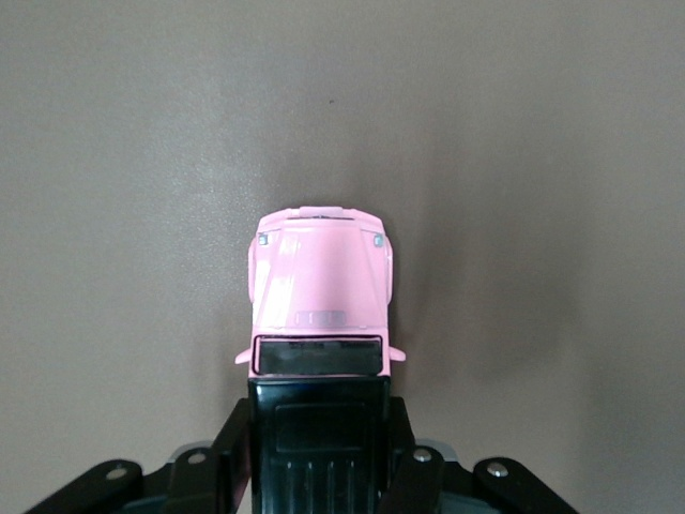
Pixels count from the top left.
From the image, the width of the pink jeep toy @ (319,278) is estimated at 4.7 centimeters.
